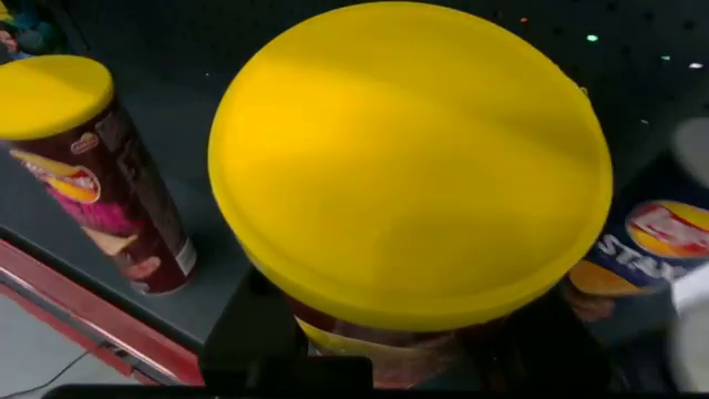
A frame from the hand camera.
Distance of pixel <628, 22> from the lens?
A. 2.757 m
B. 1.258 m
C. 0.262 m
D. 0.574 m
C.
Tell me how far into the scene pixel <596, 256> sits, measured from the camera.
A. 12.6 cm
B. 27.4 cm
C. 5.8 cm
B.
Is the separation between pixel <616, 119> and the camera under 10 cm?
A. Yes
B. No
B.
